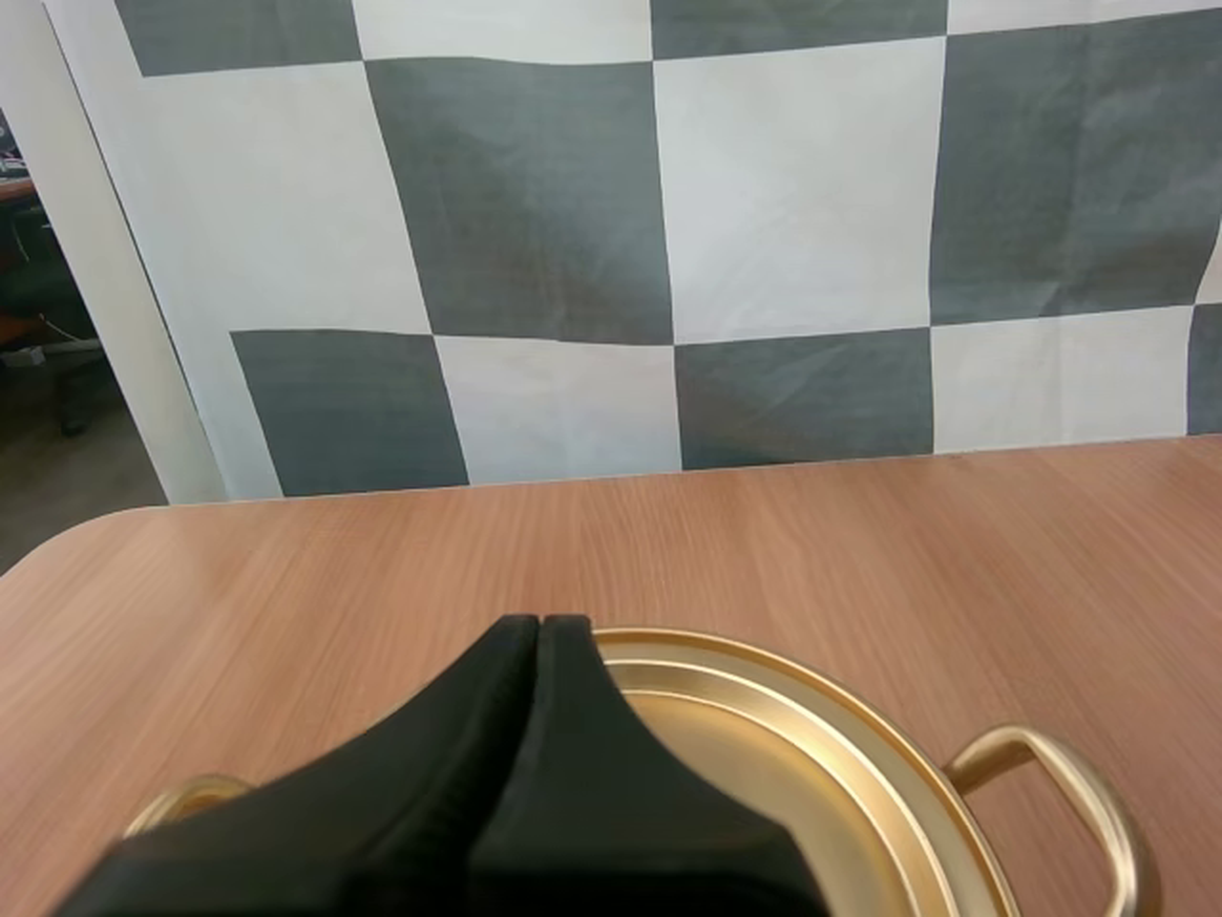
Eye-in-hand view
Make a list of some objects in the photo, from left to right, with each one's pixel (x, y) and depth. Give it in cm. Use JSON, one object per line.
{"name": "black office chair", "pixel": [41, 287], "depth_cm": 234.8}
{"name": "gold metal tray", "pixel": [881, 828], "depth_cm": 18.2}

